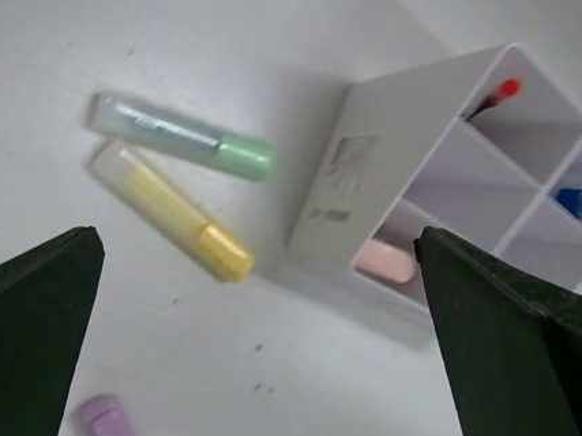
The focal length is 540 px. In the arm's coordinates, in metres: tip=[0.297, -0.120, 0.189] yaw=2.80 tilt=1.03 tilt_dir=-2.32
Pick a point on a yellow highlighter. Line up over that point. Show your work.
Yellow highlighter: at (130, 176)
Where the gripper would land: (96, 216)
Error right in the picture ≈ 0.017 m
Error up in the picture ≈ 0.022 m
Picture right, in the arm's axes = (cos(yaw), sin(yaw)) = (cos(2.80), sin(2.80)) = (-0.942, 0.335)
Picture up, in the arm's axes = (-sin(yaw), cos(yaw)) = (-0.335, -0.942)
Move = error right × picture right + error up × picture up = 0.017 × (-0.942, 0.335) + 0.022 × (-0.335, -0.942) = (-0.023, -0.015) m
New position = tip + move = (0.297, -0.120) + (-0.023, -0.015) = (0.274, -0.135) m
Distance to move = √((-0.023)² + (-0.015)²) = 0.027 m
Already lined up (within 0.02 m)? 0.027 ≥ 0.02, so no
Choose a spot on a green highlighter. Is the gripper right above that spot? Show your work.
Green highlighter: at (130, 119)
Where the gripper would land: (96, 216)
Error right in the picture ≈ 0.016 m
Error up in the picture ≈ 0.054 m
Picture right, in the arm's axes = (cos(yaw), sin(yaw)) = (cos(2.80), sin(2.80)) = (-0.942, 0.335)
Picture up, in the arm's axes = (-sin(yaw), cos(yaw)) = (-0.335, -0.942)
Move = error right × picture right + error up × picture up = 0.016 × (-0.942, 0.335) + 0.054 × (-0.335, -0.942) = (-0.033, -0.046) m
New position = tip + move = (0.297, -0.120) + (-0.033, -0.046) = (0.264, -0.166) m
Distance to move = √((-0.033)² + (-0.046)²) = 0.057 m
Lined up (within 0.02 m)? 0.057 ≥ 0.02, so no
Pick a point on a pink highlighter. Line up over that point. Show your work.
Pink highlighter: at (102, 414)
Where the gripper would land: (96, 216)
Error right in the picture ≈ 0.001 m
Error up in the picture ≈ -0.111 m
Picture right, in the arm's axes = (cos(yaw), sin(yaw)) = (cos(2.80), sin(2.80)) = (-0.942, 0.335)
Picture up, in the arm's axes = (-sin(yaw), cos(yaw)) = (-0.335, -0.942)
Move = error right × picture right + error up × picture up = 0.001 × (-0.942, 0.335) + (-0.111) × (-0.335, -0.942) = (0.036, 0.105) m
New position = tip + move = (0.297, -0.120) + (0.036, 0.105) = (0.333, -0.015) m
Distance to move = √(0.036² + 0.105²) = 0.111 m
Already lined up (within 0.02 m)? 0.111 ≥ 0.02, so no
